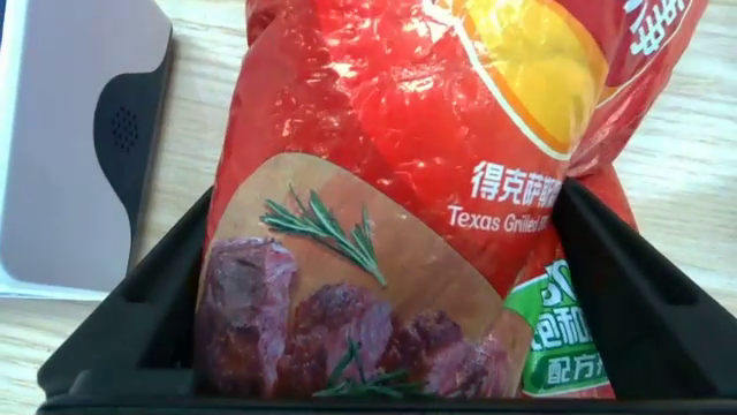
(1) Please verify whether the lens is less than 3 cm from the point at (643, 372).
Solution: no
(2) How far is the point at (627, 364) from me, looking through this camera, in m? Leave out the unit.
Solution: 0.08
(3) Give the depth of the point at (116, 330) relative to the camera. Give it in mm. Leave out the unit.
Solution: 70
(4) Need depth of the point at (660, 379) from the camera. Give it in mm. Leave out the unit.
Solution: 74
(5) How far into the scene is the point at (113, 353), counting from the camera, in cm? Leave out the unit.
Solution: 7
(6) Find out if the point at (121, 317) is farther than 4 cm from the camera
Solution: yes
